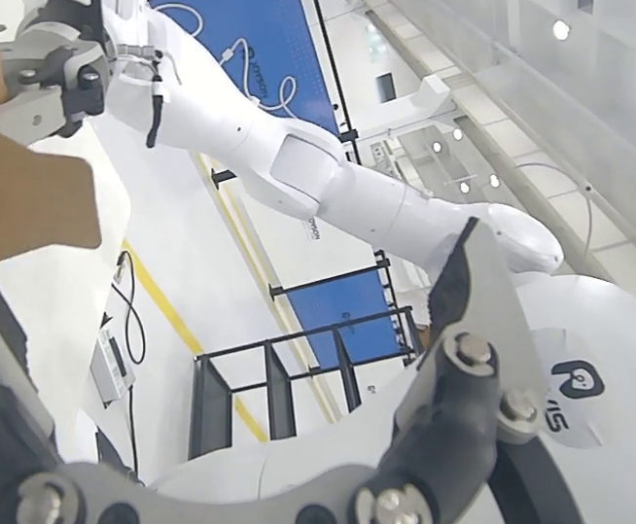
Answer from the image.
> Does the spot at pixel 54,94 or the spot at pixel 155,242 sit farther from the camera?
the spot at pixel 155,242
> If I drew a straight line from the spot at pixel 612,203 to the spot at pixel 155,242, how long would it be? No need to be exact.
4.7 m
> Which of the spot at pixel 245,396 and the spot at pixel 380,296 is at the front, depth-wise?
the spot at pixel 245,396
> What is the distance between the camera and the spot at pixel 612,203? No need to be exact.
5.1 m
